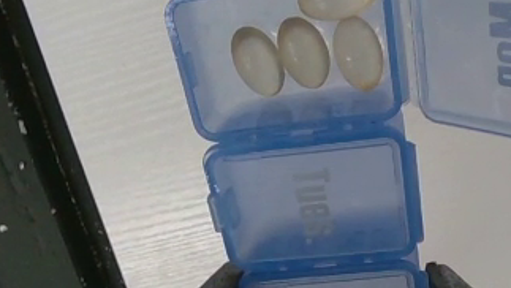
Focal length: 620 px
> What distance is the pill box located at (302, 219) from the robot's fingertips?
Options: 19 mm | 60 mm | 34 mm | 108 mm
34 mm
